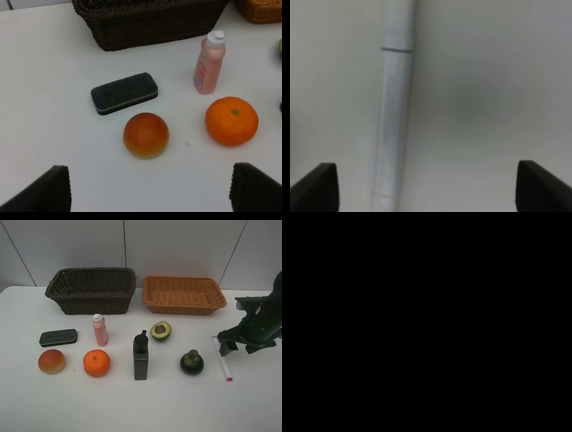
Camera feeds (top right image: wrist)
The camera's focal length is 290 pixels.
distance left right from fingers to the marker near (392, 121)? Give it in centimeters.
left 1.8cm

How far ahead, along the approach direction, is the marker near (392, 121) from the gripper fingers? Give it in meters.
0.043m

